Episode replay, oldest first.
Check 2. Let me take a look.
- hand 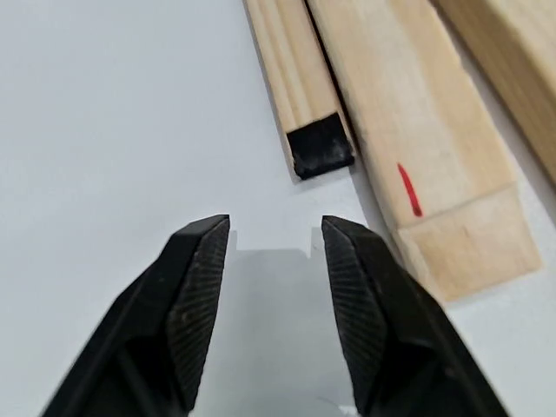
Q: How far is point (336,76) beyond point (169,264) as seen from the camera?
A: ~56 mm
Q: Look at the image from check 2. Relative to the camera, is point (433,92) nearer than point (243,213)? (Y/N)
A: Y
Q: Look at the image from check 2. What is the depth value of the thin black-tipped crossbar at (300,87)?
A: ~125 mm
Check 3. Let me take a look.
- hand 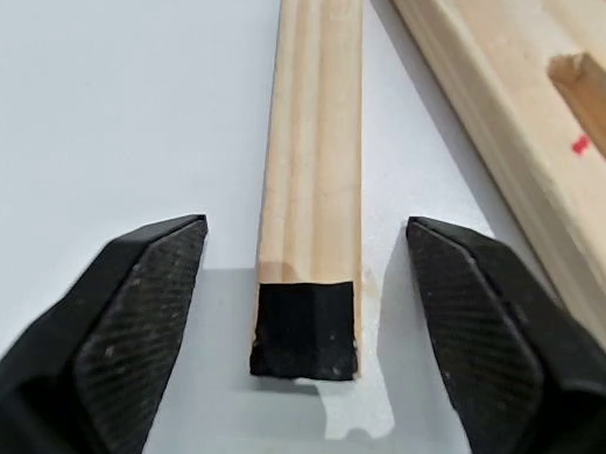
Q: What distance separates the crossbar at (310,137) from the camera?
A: ~101 mm
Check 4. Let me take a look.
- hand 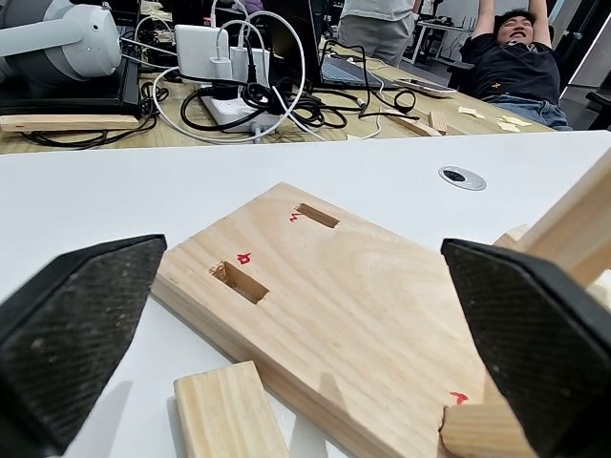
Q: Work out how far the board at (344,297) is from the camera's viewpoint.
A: ~170 mm
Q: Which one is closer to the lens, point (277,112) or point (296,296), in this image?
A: point (296,296)
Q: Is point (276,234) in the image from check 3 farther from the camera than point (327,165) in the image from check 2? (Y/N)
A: N
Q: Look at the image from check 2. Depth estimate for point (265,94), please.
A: ~142 mm
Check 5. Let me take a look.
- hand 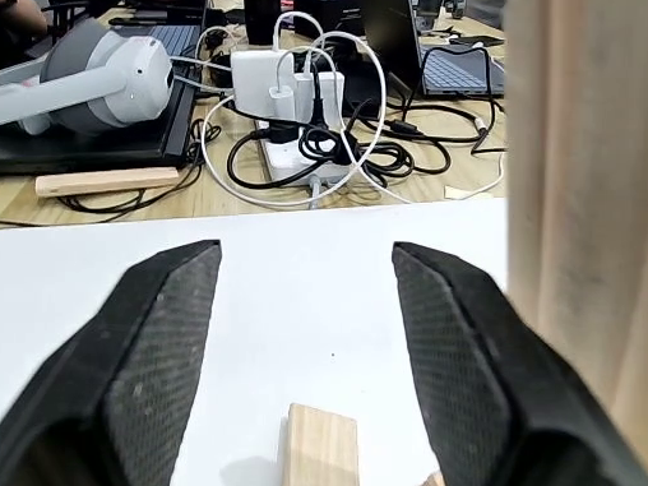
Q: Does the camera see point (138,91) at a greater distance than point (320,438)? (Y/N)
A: Y
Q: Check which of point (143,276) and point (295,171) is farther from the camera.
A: point (295,171)
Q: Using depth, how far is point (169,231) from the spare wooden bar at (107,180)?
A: ~104 mm
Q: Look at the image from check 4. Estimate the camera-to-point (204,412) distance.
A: ~121 mm
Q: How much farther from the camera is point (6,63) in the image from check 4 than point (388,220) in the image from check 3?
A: 248 mm
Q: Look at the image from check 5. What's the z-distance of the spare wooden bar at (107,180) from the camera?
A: ~369 mm
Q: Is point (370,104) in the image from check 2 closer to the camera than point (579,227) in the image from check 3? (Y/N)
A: N
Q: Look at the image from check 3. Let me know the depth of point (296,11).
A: ~115 mm
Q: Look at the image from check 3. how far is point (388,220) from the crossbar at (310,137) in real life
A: ~34 mm
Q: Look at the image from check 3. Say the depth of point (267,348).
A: ~83 mm
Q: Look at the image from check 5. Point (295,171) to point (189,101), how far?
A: ~212 mm
